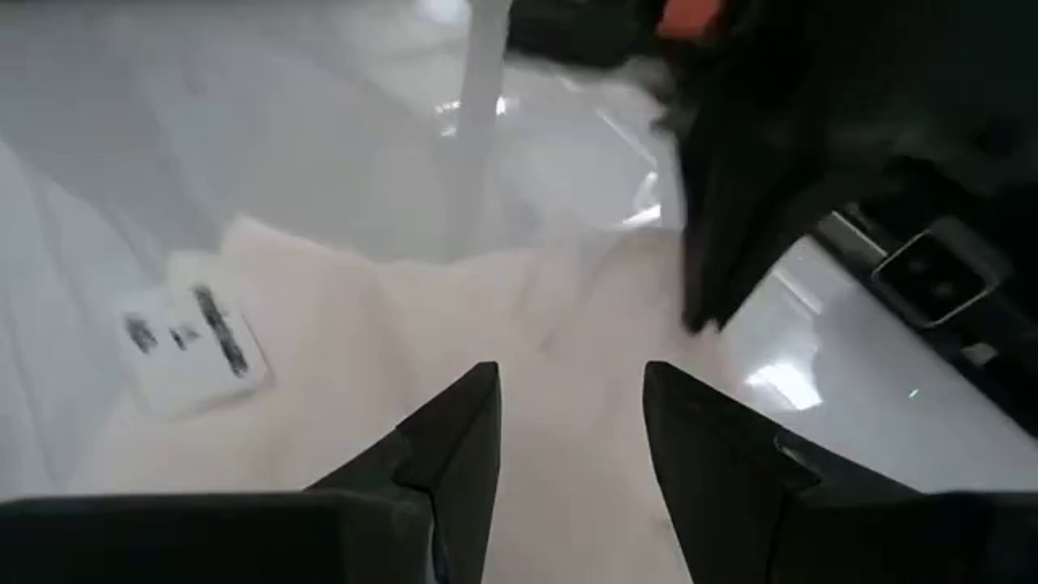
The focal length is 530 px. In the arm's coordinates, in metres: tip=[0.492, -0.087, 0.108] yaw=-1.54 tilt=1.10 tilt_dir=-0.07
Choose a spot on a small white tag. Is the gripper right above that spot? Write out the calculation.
Small white tag: at (185, 338)
Spot straight below the gripper: (494, 553)
Offset right in the picture ≈ -0.129 m
Offset up in the picture ≈ 0.067 m
Picture right, in the arm's axes = (cos(yaw), sin(yaw)) = (cos(-1.54), sin(-1.54)) = (0.031, -1.000)
Picture up, in the arm's axes = (-sin(yaw), cos(yaw)) = (1.000, 0.031)
Move = offset right × picture right + offset up × picture up = -0.129 × (0.031, -1.000) + 0.067 × (1.000, 0.031) = (0.063, 0.131) m
Goal = tip + move = (0.492, -0.087) + (0.063, 0.131) = (0.555, 0.044) m
Distance to move = √(0.063² + 0.131²) = 0.145 m
Lined up (within 0.02 m)? 0.145 ≥ 0.02, so no
